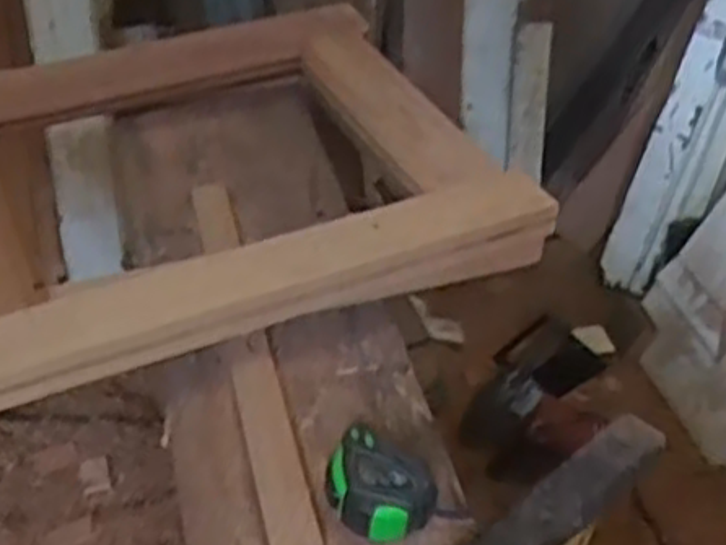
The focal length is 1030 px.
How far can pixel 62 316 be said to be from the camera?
744mm

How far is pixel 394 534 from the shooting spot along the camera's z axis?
702mm

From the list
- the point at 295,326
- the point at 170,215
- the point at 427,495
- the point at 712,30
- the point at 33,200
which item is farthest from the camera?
the point at 712,30

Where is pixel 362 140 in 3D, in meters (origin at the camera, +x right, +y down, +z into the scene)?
(-0.001, -0.123, 0.967)

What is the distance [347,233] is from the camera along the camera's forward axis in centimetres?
80.2

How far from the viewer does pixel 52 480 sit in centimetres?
135.4

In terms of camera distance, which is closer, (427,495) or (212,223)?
(427,495)

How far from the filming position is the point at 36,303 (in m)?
0.77

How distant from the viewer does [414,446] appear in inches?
30.57

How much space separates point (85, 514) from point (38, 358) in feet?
2.12

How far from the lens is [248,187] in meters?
0.96

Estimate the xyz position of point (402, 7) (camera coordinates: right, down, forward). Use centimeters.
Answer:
(5.9, -39.1, 153.2)

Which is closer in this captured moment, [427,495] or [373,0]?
[427,495]

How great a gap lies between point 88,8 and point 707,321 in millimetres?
1120

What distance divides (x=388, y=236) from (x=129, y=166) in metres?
0.30

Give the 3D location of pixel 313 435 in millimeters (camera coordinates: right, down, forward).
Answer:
(-37, 122, 776)

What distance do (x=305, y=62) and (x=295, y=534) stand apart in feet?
1.58

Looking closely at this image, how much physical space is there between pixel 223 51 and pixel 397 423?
44.8cm

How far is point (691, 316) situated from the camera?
178.1 cm

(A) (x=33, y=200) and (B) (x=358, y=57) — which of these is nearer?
(B) (x=358, y=57)

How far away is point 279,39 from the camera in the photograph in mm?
1015

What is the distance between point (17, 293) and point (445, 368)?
112.3 centimetres

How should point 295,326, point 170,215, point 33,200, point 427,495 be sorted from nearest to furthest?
1. point 427,495
2. point 295,326
3. point 170,215
4. point 33,200
